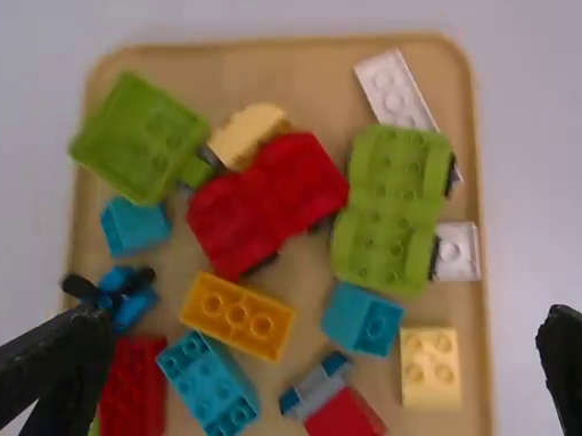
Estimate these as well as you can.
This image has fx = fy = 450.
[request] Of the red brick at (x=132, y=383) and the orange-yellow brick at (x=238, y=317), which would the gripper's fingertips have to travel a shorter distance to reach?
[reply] orange-yellow brick
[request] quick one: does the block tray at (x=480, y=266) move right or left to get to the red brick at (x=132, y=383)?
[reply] left
